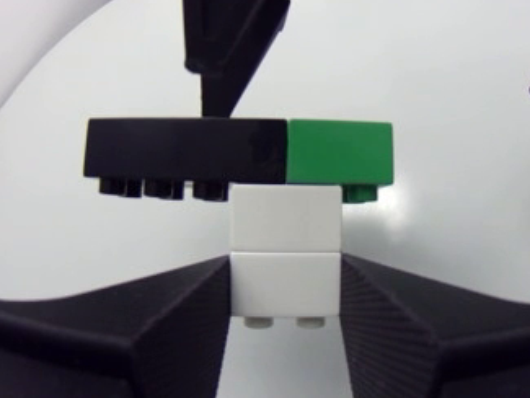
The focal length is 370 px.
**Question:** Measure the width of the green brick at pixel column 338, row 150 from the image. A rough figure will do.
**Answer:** Approximately 2 cm

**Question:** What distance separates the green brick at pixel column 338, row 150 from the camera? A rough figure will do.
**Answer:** Approximately 11 cm

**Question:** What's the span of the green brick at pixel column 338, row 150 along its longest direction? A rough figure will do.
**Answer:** Approximately 3 cm

